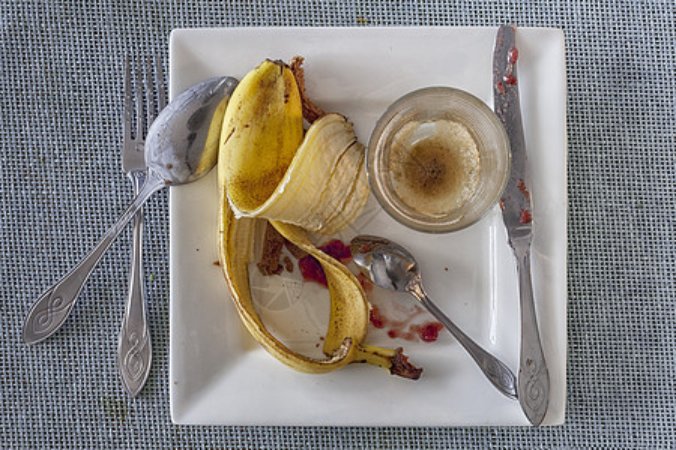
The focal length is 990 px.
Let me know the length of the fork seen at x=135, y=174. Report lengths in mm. 202 mm
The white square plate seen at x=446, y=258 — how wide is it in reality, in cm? 25.2 cm
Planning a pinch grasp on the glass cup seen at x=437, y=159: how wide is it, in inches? 3.2 in
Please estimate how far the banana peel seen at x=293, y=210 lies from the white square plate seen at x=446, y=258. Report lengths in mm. 98 mm
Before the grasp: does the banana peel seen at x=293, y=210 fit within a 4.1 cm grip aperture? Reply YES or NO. NO
